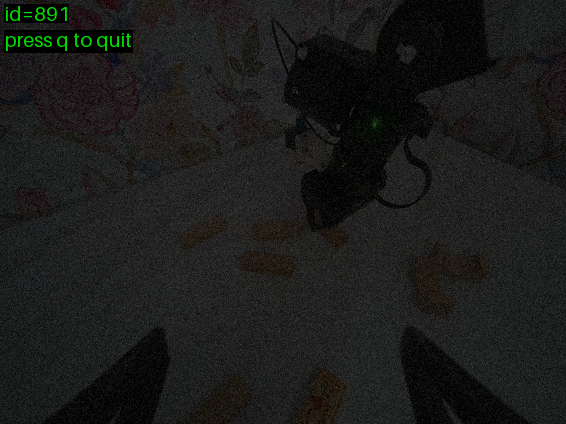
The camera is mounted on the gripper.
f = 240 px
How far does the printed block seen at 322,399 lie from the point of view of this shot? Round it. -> 23 cm
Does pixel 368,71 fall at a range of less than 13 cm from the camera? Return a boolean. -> false
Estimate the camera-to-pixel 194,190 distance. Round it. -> 47 cm
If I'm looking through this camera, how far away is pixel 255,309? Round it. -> 31 cm
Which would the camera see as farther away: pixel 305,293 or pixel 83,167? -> pixel 83,167
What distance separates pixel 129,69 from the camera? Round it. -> 43 cm
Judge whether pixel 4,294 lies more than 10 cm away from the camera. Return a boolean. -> true
